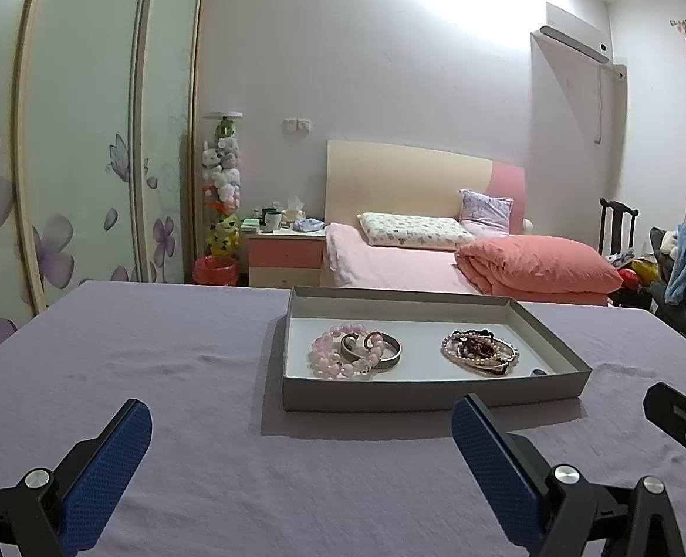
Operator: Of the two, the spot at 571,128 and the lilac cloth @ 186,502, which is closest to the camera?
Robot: lilac cloth @ 186,502
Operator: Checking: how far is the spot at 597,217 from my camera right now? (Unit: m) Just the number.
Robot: 2.62
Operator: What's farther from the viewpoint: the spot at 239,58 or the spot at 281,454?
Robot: spot at 239,58
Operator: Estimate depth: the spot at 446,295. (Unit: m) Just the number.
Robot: 0.49
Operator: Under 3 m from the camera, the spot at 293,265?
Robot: yes
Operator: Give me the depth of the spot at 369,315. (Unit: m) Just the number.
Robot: 0.47
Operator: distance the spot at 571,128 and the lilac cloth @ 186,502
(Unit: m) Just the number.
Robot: 3.27
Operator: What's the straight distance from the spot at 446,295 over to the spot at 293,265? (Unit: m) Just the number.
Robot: 1.67
